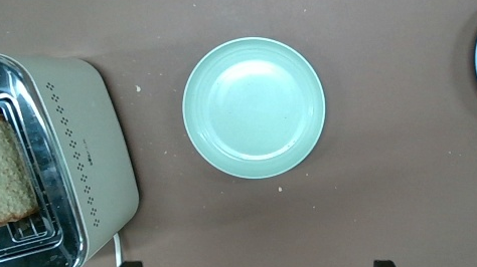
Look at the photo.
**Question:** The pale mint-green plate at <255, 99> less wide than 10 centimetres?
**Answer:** no

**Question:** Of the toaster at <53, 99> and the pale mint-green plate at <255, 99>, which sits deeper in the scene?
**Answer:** The pale mint-green plate is further away.

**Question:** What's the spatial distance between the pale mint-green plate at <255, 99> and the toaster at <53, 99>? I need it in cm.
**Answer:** ~25.2 centimetres

